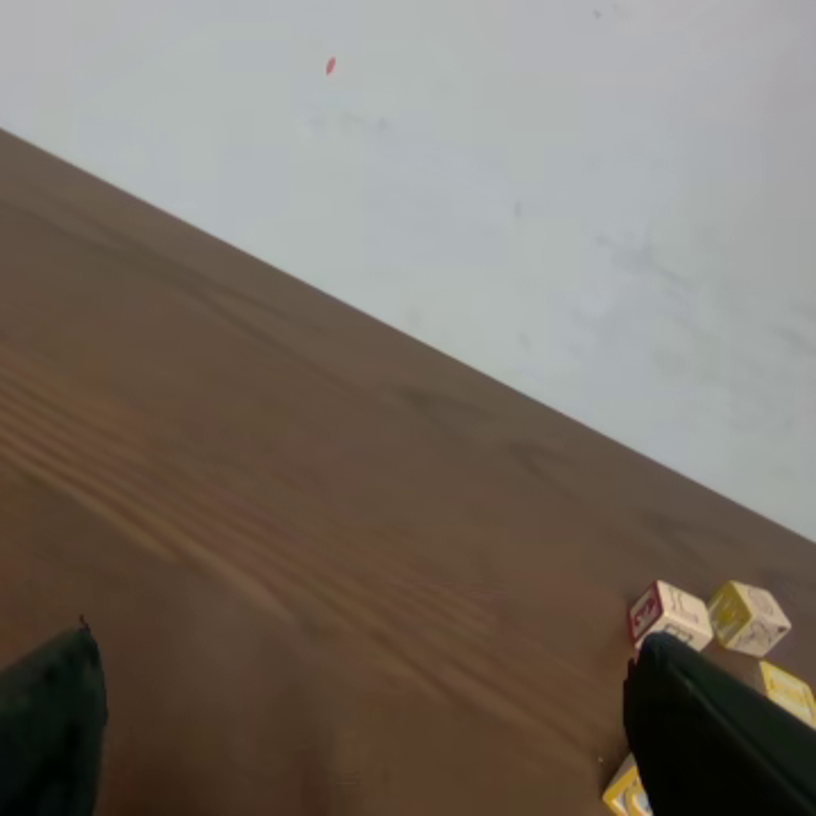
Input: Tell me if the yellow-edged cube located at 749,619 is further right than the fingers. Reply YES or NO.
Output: YES.
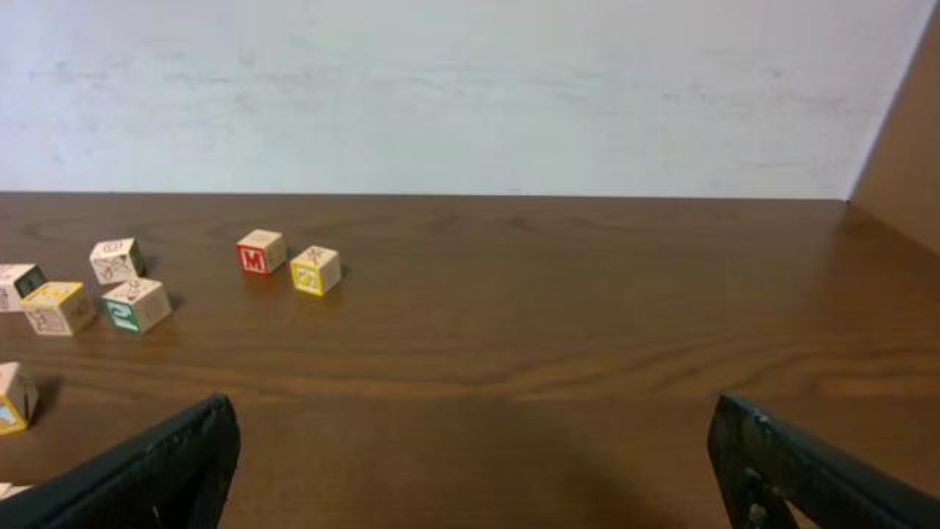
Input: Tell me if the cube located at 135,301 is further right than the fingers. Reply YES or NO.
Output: NO.
